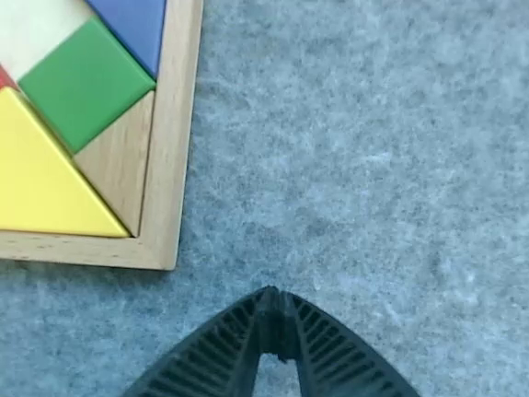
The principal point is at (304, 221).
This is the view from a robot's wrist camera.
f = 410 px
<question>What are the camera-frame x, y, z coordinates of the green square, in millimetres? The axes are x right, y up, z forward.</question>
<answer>(-73, 45, 138)</answer>
